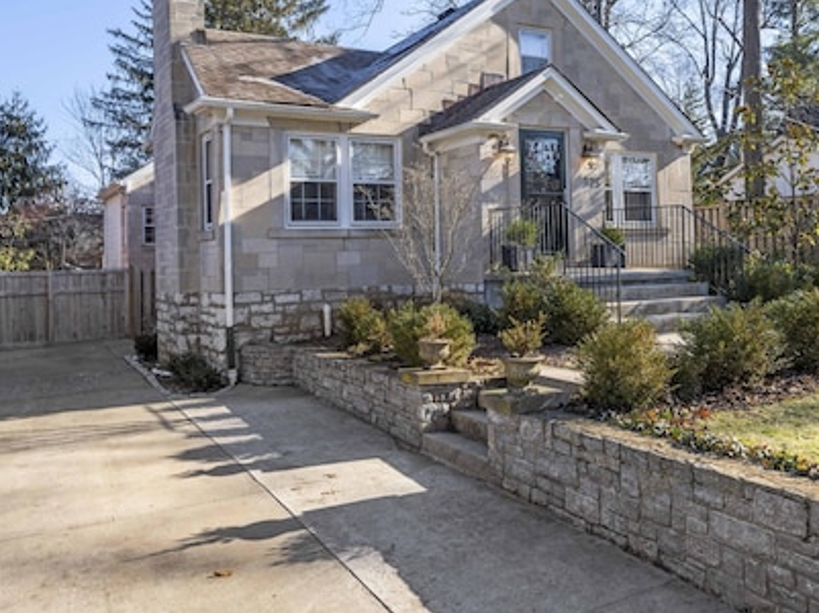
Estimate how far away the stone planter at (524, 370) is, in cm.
615.2
